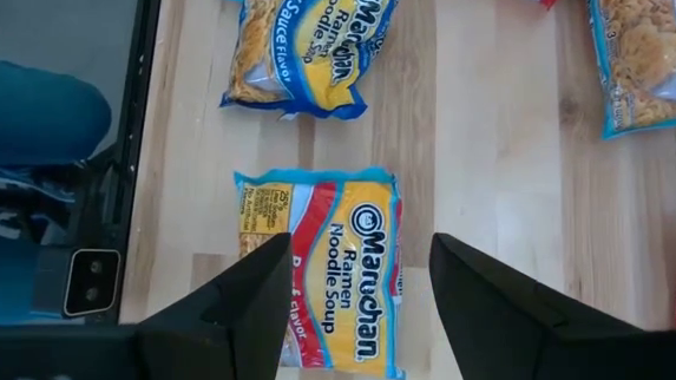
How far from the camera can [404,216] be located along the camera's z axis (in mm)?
277

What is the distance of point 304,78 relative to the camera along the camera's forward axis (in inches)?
9.80

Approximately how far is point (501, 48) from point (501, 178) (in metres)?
0.100

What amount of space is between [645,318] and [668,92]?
0.146m

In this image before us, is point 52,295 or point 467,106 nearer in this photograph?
point 52,295

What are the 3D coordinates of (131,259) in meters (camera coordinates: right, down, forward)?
(-0.160, 0.053, 0.289)

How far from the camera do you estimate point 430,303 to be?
0.266m

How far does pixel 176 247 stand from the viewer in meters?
0.288

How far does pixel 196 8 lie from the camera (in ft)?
1.045

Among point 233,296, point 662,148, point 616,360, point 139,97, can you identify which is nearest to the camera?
point 616,360

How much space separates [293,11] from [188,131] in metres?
0.125

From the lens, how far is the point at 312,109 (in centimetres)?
25.9

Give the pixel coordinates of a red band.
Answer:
[313,221]

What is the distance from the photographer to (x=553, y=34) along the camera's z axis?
28.7 centimetres

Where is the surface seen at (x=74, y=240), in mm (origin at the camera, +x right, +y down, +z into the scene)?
(-178, 34, 250)

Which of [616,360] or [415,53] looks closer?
[616,360]

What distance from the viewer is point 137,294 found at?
284mm

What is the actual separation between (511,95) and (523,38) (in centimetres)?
4.7
